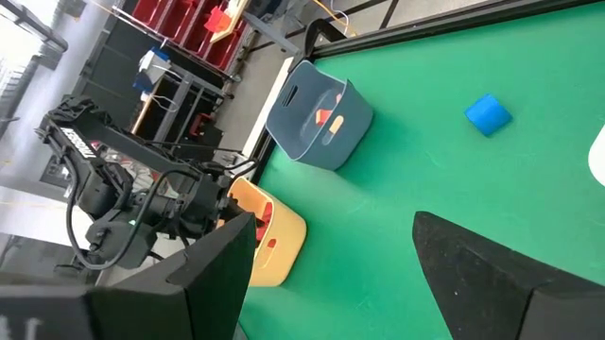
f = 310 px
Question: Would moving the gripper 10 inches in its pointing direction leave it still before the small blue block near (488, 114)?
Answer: no

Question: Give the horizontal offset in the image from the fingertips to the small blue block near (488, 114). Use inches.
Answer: 6.9 to the right

